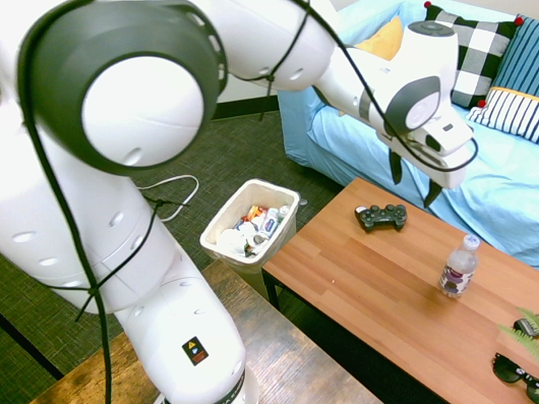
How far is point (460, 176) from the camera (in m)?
0.663
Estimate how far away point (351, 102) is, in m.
0.576
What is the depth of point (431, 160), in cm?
68.3
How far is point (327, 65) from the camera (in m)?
0.380
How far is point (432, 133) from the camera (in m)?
0.627
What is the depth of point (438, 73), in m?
0.558
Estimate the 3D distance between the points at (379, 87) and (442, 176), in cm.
22.2
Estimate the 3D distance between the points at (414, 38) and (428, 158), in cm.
21.5
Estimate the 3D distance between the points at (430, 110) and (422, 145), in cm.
13.0
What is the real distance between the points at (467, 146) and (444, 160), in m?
0.046
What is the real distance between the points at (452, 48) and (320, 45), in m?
0.279
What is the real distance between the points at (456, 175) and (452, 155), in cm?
4.0
